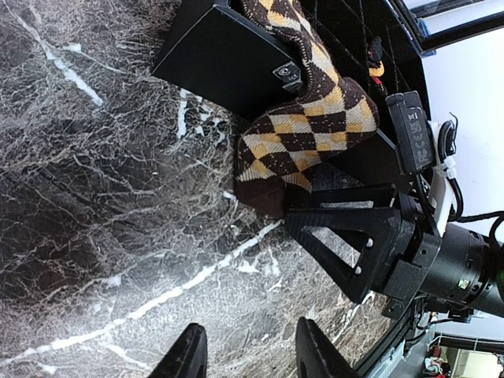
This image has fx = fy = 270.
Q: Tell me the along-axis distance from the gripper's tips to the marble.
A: 6 centimeters
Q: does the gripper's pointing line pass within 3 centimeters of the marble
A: No
